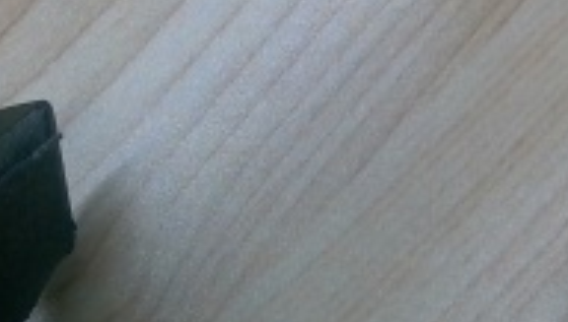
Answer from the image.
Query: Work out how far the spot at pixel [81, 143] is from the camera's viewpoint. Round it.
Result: 10 centimeters
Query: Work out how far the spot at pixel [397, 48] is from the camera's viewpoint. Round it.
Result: 11 centimeters
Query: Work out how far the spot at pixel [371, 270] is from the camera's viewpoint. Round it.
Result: 9 centimeters
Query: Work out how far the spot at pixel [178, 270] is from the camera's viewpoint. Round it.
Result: 10 centimeters
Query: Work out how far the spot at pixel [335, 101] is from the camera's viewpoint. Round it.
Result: 10 centimeters
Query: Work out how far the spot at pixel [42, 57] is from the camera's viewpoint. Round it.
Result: 11 centimeters
